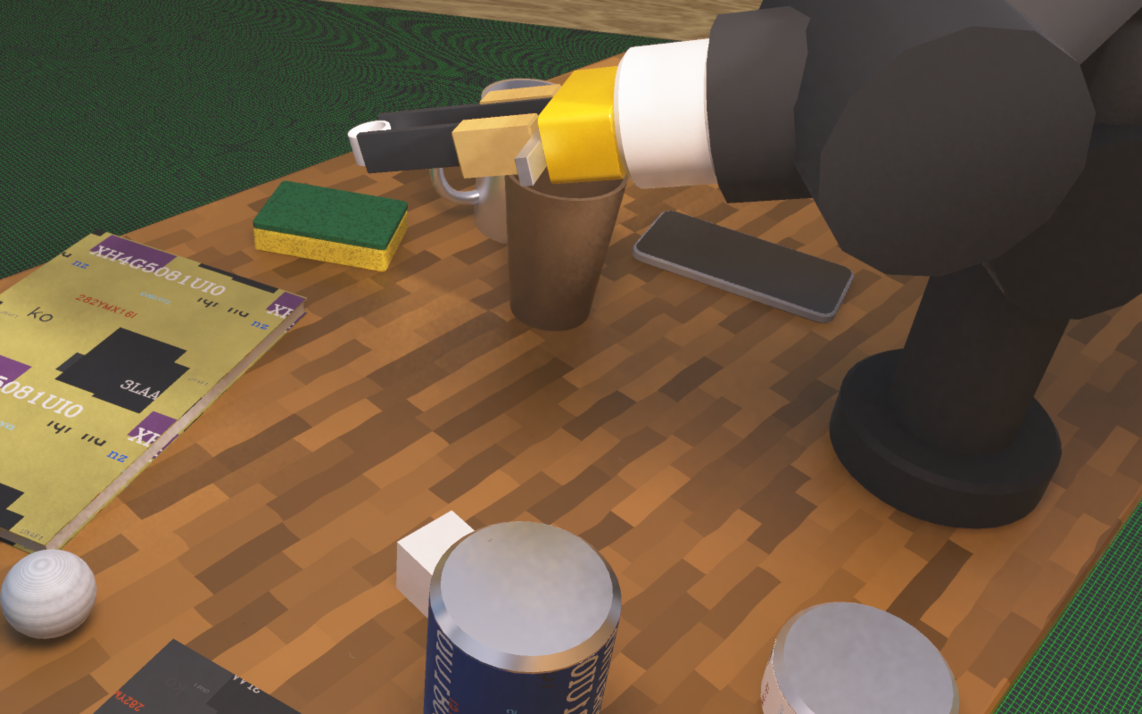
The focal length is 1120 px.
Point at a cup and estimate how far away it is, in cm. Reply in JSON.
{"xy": [558, 247], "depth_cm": 69.6}
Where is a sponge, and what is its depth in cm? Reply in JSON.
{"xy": [331, 226], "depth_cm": 77.1}
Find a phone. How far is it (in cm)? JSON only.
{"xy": [745, 266], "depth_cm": 82.0}
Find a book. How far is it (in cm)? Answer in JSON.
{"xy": [114, 373], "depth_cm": 64.6}
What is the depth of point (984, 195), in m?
0.41
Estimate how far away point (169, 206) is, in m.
2.32
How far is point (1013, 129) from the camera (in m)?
0.39
